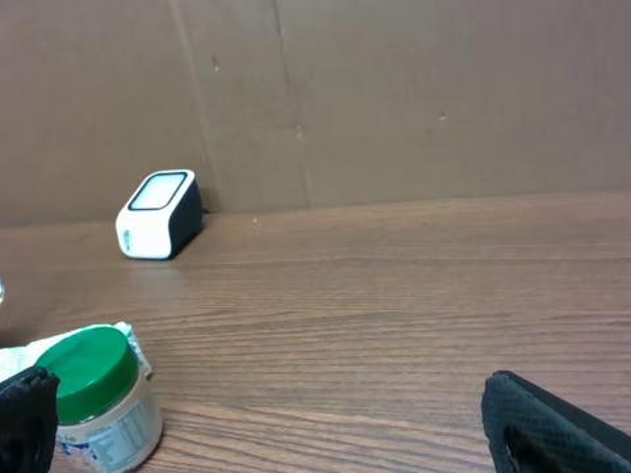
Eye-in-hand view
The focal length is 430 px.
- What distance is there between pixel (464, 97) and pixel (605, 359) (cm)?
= 33.8
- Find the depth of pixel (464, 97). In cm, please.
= 54.0
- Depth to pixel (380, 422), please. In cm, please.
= 29.9
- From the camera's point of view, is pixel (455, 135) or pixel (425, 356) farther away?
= pixel (455, 135)
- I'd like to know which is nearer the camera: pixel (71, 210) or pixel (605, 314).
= pixel (605, 314)
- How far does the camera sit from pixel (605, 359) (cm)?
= 32.5
